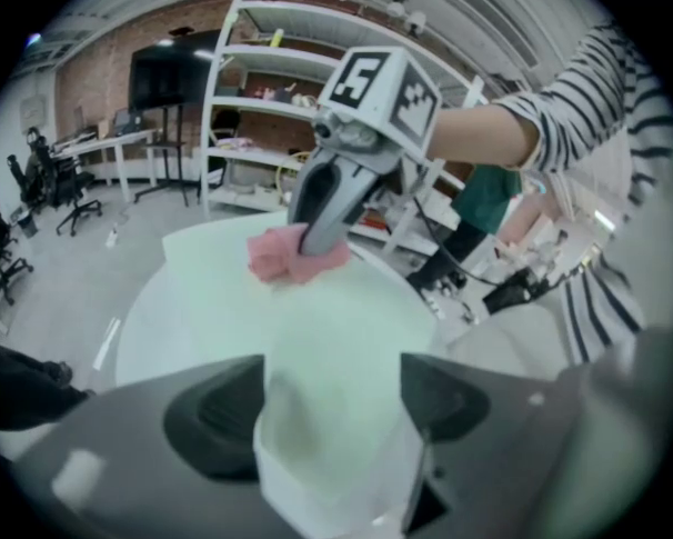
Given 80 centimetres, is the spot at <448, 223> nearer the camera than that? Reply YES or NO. NO
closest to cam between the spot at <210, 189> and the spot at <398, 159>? the spot at <398, 159>
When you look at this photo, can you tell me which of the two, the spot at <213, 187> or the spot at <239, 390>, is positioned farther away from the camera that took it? the spot at <213, 187>
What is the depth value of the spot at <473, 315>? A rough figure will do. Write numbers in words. one hundred forty-four centimetres
